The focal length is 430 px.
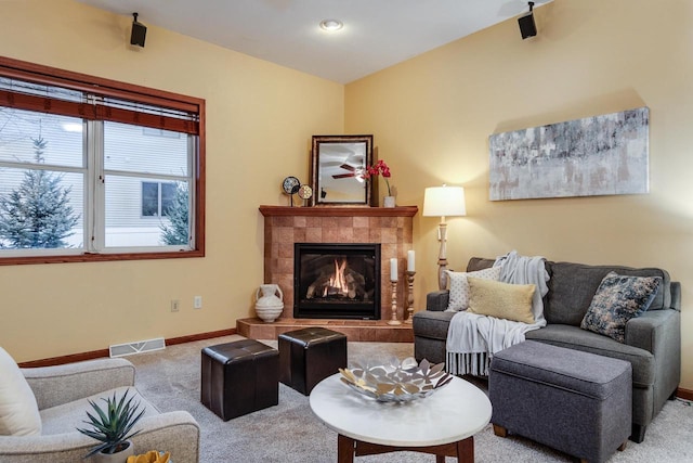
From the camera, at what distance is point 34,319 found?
3.29m

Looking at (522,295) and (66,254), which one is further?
(66,254)

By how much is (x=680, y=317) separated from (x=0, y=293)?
474cm

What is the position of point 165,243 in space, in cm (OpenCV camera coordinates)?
(-173, 11, 409)

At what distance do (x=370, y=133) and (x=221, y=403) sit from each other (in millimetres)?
3518

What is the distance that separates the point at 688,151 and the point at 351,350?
289cm

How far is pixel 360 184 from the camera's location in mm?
4848

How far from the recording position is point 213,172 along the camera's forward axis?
14.0ft

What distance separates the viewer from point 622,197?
3061mm

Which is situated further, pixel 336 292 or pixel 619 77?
pixel 336 292

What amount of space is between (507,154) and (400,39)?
5.03 feet

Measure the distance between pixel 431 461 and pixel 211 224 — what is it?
3.06 metres

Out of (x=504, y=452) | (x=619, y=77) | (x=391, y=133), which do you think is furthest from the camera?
(x=391, y=133)

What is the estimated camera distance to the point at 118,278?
371 cm

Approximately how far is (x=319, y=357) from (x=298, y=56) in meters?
3.17

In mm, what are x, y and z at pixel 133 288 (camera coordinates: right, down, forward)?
(-1891, 510, 3797)

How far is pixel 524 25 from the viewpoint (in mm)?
3404

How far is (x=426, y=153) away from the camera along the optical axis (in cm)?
446

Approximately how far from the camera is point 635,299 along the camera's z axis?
8.20ft

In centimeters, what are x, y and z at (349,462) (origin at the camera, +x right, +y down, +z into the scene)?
(1, 82, 152)

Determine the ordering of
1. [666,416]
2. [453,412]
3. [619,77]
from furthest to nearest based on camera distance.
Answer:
[619,77]
[666,416]
[453,412]

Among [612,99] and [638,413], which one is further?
[612,99]

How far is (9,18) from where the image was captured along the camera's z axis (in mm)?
3180
